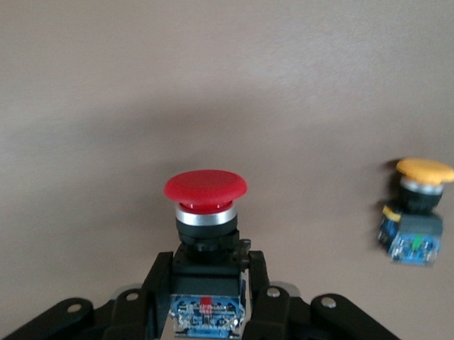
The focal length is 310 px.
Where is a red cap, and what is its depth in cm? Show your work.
Pixel: (204, 191)
Opposite edges: (164, 191), (245, 191)
Apparent size = 245 - 164 = 81 px
Actual size: about 3.9 cm
Depth = focal length * actual size / apparent size = 310 * 3.9 / 81 = 14.9 cm
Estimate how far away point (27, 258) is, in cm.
28.4
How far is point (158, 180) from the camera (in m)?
0.263
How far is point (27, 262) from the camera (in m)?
0.285
